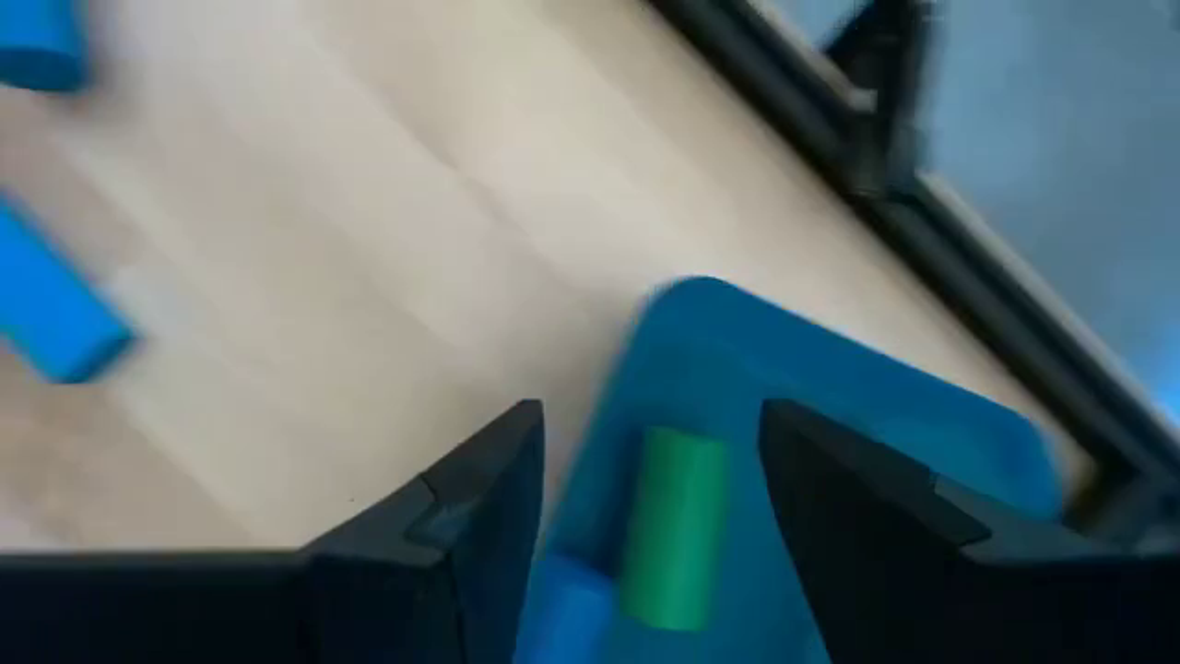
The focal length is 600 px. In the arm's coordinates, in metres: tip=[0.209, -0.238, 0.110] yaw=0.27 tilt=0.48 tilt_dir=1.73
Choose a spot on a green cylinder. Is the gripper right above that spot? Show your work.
Green cylinder: at (673, 526)
Where the gripper would land: (597, 417)
Offset right in the picture ≈ 0.024 m
Offset up in the picture ≈ -0.036 m
Picture right, in the arm's axes = (cos(yaw), sin(yaw)) = (cos(0.27), sin(0.27)) = (0.964, 0.267)
Picture up, in the arm's axes = (-sin(yaw), cos(yaw)) = (-0.267, 0.964)
Move = offset right · picture right + offset up · picture up = 0.024 · (0.964, 0.267) + (-0.036) · (-0.267, 0.964) = (0.033, -0.028) m
New position = tip + move = (0.209, -0.238) + (0.033, -0.028) = (0.242, -0.266) m
Length of the move = √(0.033² + (-0.028)²) = 0.043 m
Lined up (within 0.02 m)? 0.043 ≥ 0.02, so no
